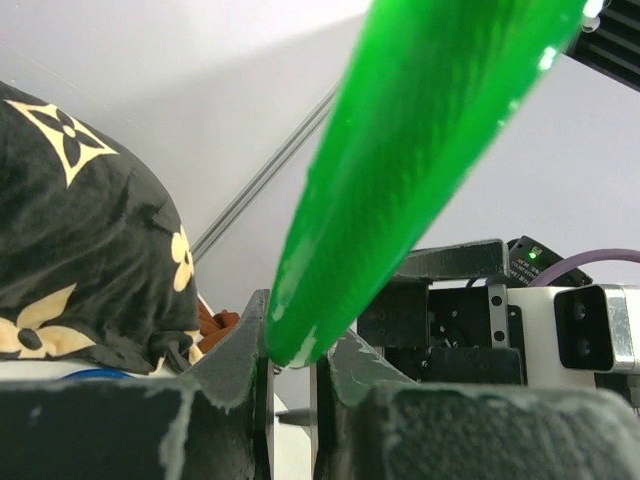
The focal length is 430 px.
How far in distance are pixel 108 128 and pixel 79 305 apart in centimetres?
34.9

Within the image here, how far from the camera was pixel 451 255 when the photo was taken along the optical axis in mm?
248

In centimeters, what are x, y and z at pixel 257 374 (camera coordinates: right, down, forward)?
(-1.2, 2.5, 7.9)

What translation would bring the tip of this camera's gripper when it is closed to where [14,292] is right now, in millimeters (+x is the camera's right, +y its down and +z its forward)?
(-315, 36, 290)

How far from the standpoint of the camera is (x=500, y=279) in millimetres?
256

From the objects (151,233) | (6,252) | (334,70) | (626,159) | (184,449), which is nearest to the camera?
(184,449)

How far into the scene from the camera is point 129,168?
596 millimetres

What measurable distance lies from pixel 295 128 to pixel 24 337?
76.4 centimetres

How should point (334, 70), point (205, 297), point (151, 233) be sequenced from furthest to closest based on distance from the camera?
point (205, 297)
point (334, 70)
point (151, 233)

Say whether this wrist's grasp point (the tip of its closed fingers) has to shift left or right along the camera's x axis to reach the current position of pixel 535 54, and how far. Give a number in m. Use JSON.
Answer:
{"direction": "right", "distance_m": 0.031}

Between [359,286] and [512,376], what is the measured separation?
196 millimetres

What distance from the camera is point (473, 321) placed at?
10.45 inches

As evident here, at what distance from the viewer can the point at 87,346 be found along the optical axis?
0.540 m

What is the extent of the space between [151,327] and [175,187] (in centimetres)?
38.1

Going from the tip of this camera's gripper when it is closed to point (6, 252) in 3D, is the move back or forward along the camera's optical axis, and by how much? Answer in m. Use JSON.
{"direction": "forward", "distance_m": 0.257}

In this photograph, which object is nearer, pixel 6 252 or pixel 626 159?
pixel 6 252

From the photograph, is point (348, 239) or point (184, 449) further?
point (348, 239)

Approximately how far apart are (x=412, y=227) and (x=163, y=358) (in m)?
0.659

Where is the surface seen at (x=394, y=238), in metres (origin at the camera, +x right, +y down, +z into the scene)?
(0.011, 0.000, 0.063)

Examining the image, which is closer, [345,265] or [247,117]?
[345,265]

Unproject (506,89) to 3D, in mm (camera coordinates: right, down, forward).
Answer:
(20, -16, 47)

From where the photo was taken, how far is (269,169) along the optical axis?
108.9cm

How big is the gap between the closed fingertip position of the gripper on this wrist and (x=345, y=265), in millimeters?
83

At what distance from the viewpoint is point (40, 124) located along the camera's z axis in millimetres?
473

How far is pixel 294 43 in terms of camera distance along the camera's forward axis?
2.903 ft

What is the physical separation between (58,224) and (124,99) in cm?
34.4

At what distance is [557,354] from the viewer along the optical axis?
0.786ft
